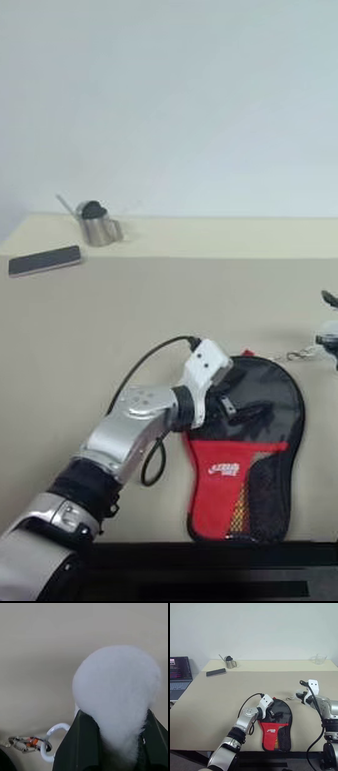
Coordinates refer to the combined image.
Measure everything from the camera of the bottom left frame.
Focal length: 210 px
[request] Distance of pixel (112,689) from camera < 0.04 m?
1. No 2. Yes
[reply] 1. No
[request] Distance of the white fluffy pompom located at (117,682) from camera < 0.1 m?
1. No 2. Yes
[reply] 2. Yes
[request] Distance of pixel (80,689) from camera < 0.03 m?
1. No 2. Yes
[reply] 1. No
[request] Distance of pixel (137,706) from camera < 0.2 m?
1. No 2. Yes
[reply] 2. Yes
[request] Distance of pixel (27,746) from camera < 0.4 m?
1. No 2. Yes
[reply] 2. Yes
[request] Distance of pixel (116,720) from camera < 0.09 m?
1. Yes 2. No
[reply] 1. Yes
